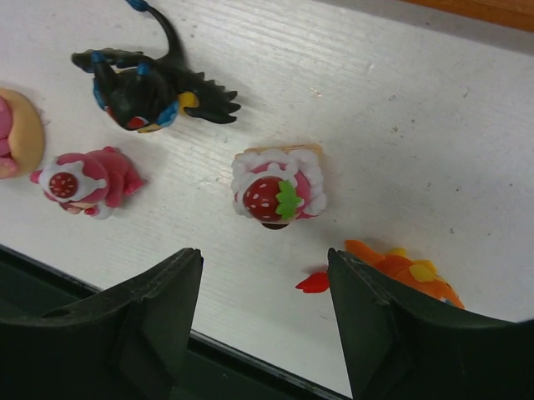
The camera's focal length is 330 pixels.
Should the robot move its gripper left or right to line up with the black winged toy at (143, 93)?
left
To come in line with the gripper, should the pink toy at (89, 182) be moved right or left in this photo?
right
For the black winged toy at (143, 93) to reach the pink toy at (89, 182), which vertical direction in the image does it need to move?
down
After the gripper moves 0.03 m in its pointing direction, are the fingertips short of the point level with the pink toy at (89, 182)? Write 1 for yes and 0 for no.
1
